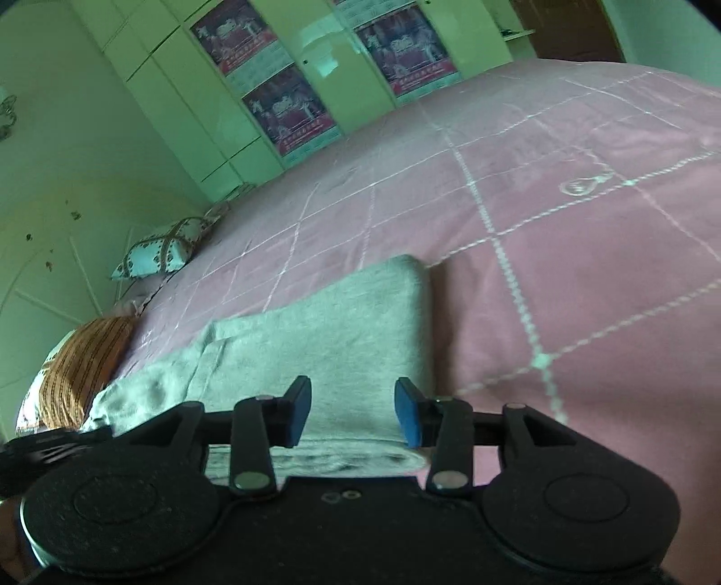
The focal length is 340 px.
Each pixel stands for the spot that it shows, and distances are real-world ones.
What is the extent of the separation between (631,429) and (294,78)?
6.949ft

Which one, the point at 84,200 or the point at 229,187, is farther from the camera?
the point at 229,187

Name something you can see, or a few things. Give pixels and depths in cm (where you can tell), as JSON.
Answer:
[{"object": "pants", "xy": [325, 342]}, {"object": "bed", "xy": [585, 280], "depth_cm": 18.5}]

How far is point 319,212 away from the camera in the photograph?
623 millimetres

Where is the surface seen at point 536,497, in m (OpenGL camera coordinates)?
(0.033, -0.035, -0.048)

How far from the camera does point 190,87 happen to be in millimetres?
1611

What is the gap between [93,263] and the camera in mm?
1195

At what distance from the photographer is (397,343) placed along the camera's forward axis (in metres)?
0.208

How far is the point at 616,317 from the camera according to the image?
0.499ft

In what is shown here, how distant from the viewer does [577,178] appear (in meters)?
0.263

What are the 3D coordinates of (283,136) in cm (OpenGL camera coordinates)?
(-44.4, 107.2, -186.6)

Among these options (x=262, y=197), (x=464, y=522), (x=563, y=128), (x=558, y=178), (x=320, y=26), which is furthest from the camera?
(x=320, y=26)

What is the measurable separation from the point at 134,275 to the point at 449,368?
4.290 ft

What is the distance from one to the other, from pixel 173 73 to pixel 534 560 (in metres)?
2.467

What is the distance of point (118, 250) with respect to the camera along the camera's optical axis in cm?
133.7

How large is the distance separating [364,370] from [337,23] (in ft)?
6.630

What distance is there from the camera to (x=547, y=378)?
158 millimetres

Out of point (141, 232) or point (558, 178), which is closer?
point (558, 178)
